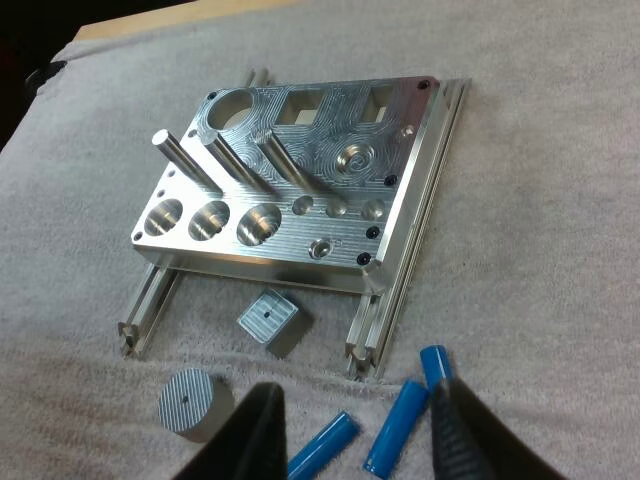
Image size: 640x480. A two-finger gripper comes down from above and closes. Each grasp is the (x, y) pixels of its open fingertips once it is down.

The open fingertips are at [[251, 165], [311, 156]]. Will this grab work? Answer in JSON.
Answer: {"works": true}

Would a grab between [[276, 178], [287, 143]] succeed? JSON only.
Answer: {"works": true}

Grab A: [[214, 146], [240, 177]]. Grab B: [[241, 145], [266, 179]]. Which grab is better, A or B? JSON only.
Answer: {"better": "A", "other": "slips"}

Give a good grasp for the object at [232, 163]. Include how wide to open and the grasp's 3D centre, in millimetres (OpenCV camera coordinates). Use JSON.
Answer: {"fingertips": [[211, 175], [246, 146]], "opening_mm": 39, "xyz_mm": [-84, -76, 522]}

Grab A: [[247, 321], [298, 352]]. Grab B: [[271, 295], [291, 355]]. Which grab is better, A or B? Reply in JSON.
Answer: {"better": "A", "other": "blocked"}

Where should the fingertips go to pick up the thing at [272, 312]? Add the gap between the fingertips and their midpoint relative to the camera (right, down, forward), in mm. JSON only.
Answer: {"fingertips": [[238, 335], [319, 335]], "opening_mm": 73, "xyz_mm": [-40, 68, 485]}

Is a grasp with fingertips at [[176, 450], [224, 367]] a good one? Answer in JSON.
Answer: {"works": true}

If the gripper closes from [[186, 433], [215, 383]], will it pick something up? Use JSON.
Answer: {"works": false, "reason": "too_narrow"}

